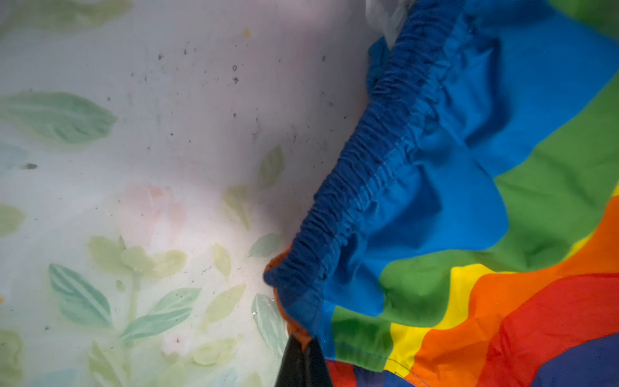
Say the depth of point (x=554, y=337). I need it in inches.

8in

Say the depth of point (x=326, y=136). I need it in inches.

6in

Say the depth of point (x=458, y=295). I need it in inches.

8in

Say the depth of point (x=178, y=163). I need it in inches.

5in

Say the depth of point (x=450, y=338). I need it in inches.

8in

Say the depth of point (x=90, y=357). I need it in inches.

6in

